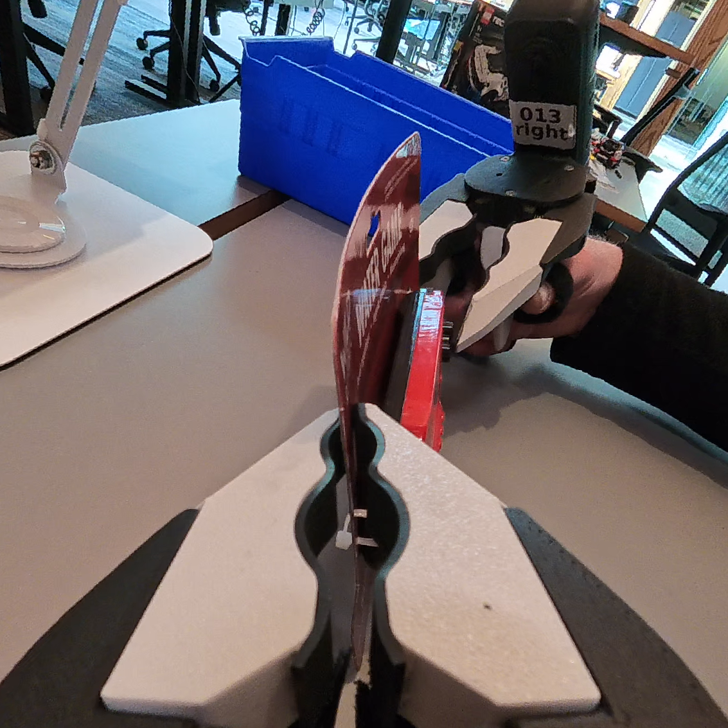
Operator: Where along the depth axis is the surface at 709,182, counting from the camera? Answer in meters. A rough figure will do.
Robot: It's 2.37 m away.
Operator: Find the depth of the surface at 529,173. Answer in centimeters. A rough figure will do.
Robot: It's 35 cm away.
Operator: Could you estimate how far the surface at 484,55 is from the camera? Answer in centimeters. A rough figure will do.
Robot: Its depth is about 183 cm.
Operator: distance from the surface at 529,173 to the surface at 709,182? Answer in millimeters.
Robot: Roughly 2496 mm in a straight line.
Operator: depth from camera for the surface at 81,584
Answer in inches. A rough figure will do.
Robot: Somewhere near 7 in.
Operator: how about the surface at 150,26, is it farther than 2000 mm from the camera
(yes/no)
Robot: Yes.
